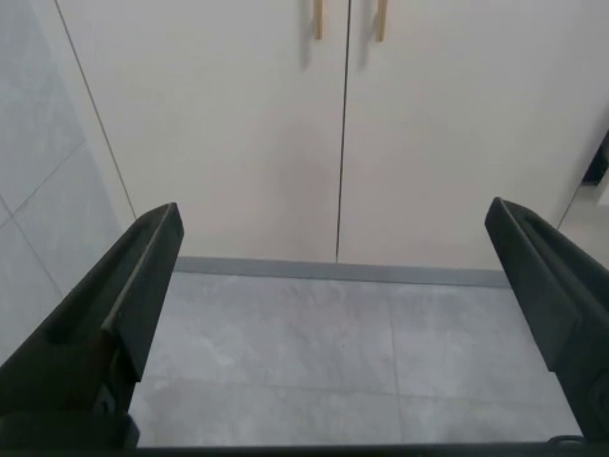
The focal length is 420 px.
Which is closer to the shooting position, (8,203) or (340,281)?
(8,203)

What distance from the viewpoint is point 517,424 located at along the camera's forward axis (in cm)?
72.4

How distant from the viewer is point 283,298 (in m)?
0.957

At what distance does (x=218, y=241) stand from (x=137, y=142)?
0.832 ft

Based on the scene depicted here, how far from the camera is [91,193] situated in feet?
2.372

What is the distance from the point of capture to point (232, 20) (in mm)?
557

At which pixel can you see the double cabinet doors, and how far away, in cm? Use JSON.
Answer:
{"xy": [344, 127], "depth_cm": 65.5}

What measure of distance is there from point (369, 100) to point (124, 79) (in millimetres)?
374

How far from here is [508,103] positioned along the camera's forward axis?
606 millimetres

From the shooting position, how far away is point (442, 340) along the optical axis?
857 millimetres

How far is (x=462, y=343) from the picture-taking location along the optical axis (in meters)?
0.850

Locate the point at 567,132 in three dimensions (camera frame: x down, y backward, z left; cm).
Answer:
(-14.8, -62.9, -40.8)

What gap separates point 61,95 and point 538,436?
97.8 centimetres

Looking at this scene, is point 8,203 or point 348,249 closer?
point 8,203

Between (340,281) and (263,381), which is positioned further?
(340,281)

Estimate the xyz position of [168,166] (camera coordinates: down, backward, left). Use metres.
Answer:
(-0.109, -0.730, 0.243)

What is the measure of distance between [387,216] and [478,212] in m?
0.166

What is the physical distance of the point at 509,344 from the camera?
84.6 cm
